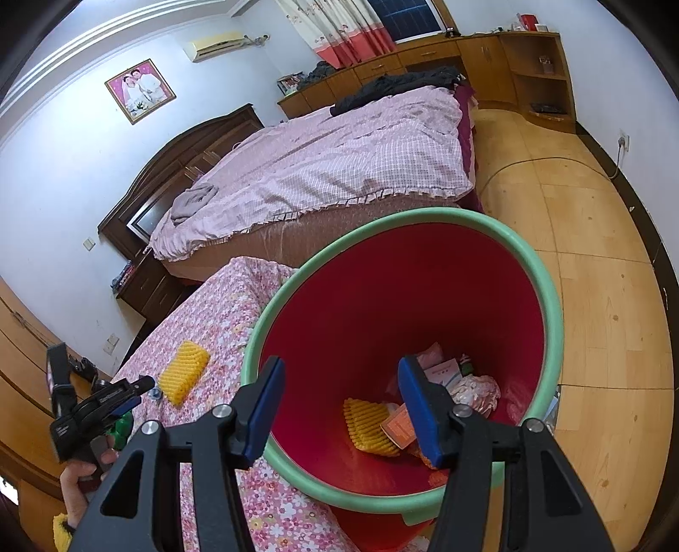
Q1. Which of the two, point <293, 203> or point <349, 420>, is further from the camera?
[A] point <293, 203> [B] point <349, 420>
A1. A

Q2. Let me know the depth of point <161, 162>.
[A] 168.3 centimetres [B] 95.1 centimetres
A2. A

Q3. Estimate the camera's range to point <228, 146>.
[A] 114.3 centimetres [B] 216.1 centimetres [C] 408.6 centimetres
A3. B

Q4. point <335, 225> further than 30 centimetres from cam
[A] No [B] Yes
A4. B

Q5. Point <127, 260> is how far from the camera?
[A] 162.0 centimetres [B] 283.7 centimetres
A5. A

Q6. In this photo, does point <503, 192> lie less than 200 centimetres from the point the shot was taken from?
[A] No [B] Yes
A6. B

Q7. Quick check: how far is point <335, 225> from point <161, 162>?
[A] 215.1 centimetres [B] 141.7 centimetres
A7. A

